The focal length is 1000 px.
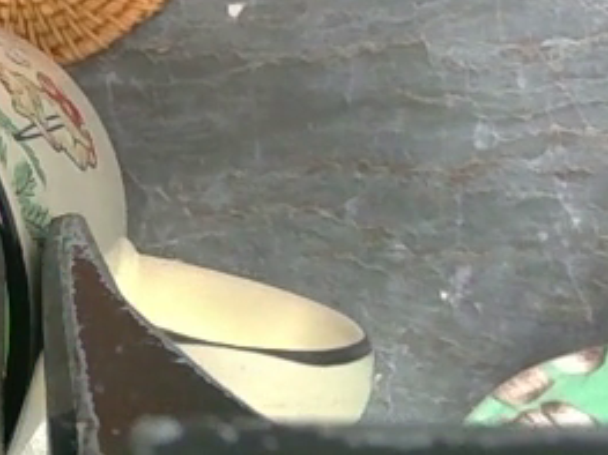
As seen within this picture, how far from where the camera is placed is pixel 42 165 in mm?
154

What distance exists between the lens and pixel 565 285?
27.5cm

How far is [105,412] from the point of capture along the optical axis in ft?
0.254

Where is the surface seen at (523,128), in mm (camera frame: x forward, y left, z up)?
(277, -54, 26)

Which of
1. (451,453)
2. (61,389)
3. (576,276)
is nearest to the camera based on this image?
(451,453)

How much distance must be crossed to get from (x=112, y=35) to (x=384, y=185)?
0.282 feet

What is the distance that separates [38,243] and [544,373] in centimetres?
15.6

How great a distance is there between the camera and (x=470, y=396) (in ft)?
0.906

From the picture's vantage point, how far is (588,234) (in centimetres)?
27.5

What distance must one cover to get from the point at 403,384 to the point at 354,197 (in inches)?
1.95

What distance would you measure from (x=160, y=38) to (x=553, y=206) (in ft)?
0.369

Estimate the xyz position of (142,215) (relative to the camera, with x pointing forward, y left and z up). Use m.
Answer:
(0.285, 0.046, 0.003)

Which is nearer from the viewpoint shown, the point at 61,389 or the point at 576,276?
the point at 61,389

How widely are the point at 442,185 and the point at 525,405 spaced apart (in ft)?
0.187

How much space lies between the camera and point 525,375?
25.5 centimetres

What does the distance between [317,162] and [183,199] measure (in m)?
0.038

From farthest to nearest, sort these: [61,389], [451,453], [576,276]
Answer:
[576,276], [61,389], [451,453]

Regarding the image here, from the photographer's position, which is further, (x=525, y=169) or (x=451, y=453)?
(x=525, y=169)

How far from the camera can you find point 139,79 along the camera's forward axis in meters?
0.286

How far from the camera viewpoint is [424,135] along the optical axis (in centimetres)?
27.9

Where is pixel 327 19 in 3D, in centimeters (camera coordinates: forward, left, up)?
(28.2, -0.6, 5.8)

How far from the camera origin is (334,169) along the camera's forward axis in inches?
11.05
